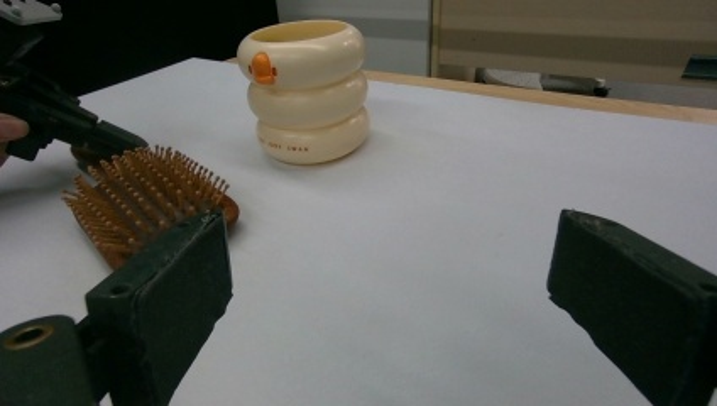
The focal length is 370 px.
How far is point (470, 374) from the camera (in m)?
0.160
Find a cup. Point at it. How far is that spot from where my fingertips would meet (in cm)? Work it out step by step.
Where the fingertips would meet: at (386, 224), depth ≈ 11.2 cm
Cup: at (300, 56), depth ≈ 26.1 cm
Forward = object depth - fingertip depth = 26.1 - 11.2 = 14.9 cm
Right of the fingertips ≈ -5.0 cm
Down from the fingertips ≈ -11.0 cm
Distance = sqrt(forward^2 + right^2 + down^2) = sqrt(14.9^2 + (-5.0)^2 + (-11.0)^2) = 19.2 cm
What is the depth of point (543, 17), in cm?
120.7
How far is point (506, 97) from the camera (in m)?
0.454
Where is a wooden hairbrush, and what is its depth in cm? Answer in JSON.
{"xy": [153, 190], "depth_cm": 24.5}
